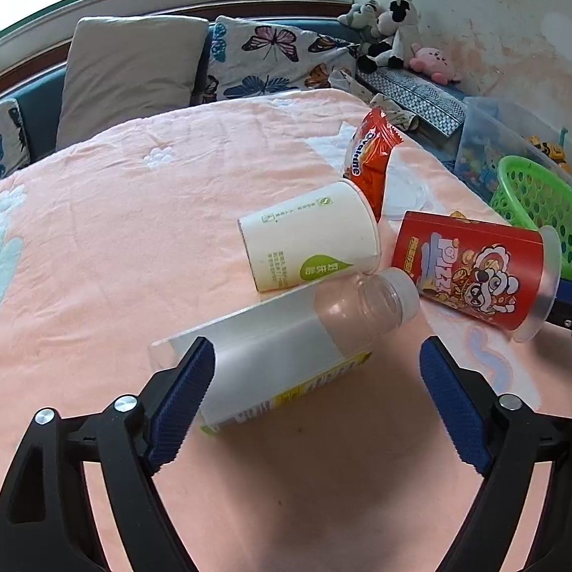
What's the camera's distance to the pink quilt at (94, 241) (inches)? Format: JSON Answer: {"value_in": 9.5}
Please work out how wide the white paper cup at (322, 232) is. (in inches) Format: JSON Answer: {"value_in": 2.2}
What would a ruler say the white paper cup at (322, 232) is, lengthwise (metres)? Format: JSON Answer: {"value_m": 0.084}
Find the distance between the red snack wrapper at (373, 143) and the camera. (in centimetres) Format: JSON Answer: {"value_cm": 19.3}
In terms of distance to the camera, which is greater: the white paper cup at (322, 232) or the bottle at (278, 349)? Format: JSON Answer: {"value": "white paper cup"}
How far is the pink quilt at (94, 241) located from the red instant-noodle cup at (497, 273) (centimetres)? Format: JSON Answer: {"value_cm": 33.1}
